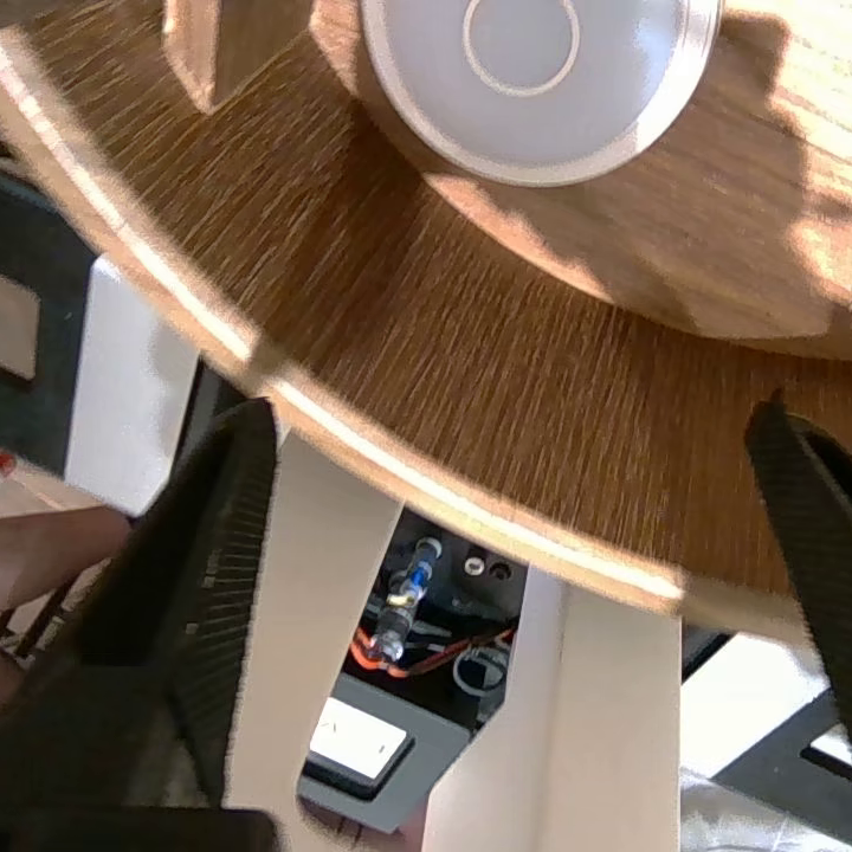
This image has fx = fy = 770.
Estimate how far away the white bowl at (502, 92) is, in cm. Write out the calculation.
True span ≈ 6.9 cm
Edges: (386, 92), (691, 92)
Span in pixels = 691 − 386 = 305 px
Distance from the camera = focal length × true span ÷ span in pixels = 770 × 6.9 ÷ 305 = 17.4 cm
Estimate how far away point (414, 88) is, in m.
0.179
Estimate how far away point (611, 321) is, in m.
0.262
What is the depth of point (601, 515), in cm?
21.1
